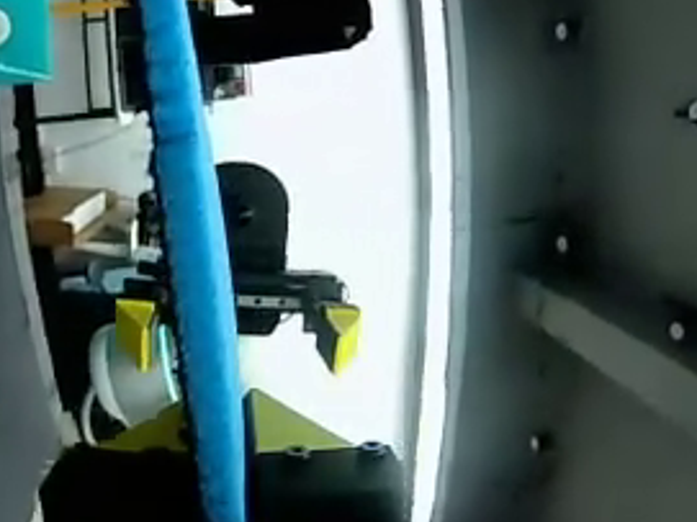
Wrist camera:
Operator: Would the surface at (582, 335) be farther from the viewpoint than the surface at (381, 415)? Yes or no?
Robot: No.
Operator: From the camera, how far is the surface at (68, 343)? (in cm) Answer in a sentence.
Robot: By my estimate, the surface at (68, 343) is 189 cm from the camera.
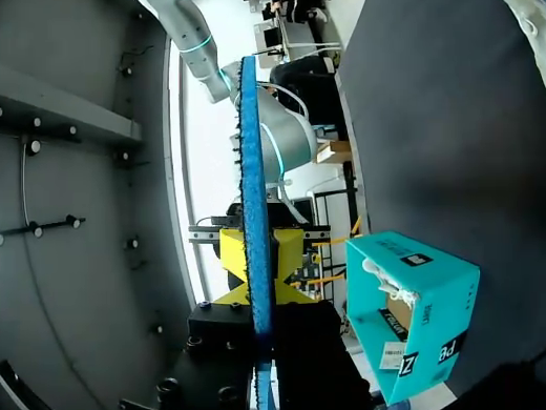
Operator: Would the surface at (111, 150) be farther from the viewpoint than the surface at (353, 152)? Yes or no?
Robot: Yes.
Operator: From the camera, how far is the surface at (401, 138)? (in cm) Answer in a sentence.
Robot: By my estimate, the surface at (401, 138) is 48 cm from the camera.
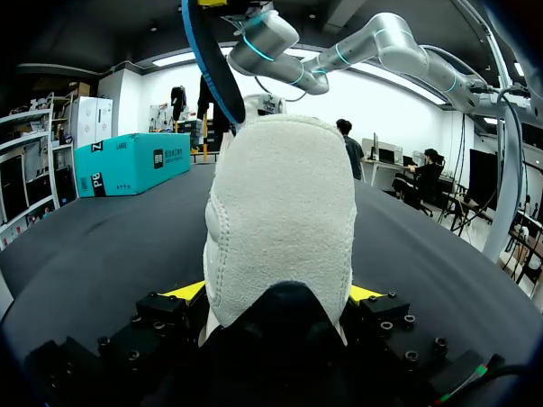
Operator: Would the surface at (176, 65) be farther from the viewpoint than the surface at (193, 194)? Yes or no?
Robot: Yes.
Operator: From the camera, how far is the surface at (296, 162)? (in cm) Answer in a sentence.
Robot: By my estimate, the surface at (296, 162) is 6 cm from the camera.
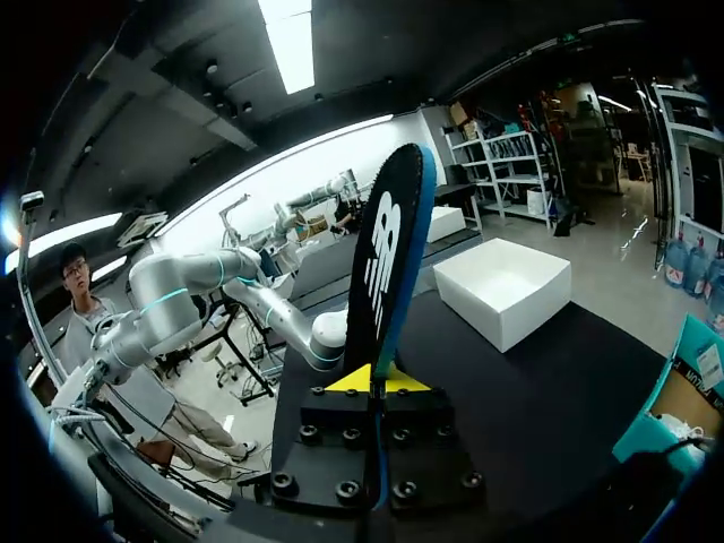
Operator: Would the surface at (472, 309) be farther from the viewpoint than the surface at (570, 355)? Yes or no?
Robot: Yes.
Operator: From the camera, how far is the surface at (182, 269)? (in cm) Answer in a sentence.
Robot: By my estimate, the surface at (182, 269) is 37 cm from the camera.
